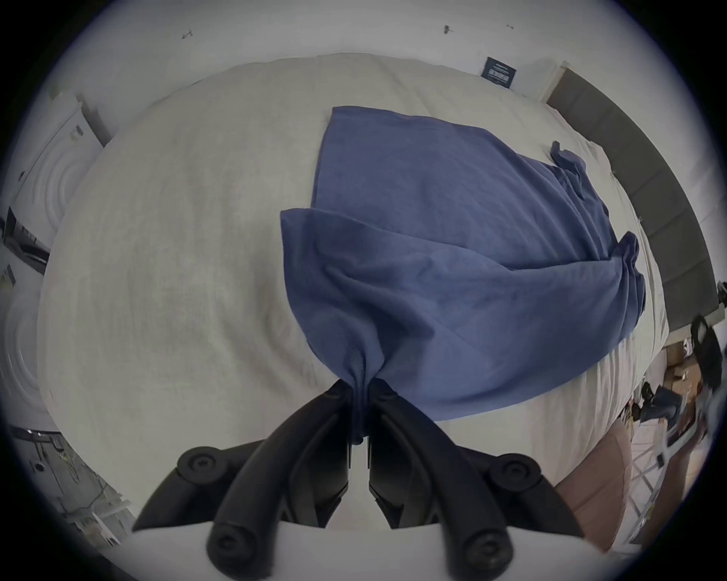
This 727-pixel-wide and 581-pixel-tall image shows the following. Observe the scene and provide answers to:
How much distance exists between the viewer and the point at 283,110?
0.225 metres

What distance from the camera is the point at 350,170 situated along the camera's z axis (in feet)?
0.611

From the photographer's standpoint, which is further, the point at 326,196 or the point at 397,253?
the point at 326,196

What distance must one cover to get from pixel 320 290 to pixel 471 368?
0.123 meters

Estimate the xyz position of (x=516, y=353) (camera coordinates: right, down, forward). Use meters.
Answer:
(0.131, 0.053, 0.149)

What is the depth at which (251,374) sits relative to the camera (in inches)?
5.14

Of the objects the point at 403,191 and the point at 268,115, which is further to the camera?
the point at 268,115

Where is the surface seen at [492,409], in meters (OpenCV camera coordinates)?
(0.102, 0.095, 0.135)

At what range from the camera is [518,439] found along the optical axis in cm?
12.9

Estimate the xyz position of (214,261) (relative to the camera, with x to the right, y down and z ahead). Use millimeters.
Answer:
(-125, -25, 150)

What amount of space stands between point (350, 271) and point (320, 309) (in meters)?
0.033

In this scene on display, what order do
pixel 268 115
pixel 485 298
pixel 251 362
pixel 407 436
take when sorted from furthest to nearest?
1. pixel 268 115
2. pixel 485 298
3. pixel 251 362
4. pixel 407 436

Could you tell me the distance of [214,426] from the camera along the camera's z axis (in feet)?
0.377

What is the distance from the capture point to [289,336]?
0.141 meters

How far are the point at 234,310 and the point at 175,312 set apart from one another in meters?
0.063

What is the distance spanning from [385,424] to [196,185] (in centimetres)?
27.9

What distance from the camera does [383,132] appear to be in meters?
0.210

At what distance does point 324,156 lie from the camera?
0.629 feet

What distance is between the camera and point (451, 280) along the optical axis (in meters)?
0.154

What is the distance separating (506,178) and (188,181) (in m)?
0.390

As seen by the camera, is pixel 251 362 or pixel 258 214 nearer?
pixel 251 362

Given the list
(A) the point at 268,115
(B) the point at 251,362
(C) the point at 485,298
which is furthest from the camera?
(A) the point at 268,115

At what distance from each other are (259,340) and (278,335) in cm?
1.5
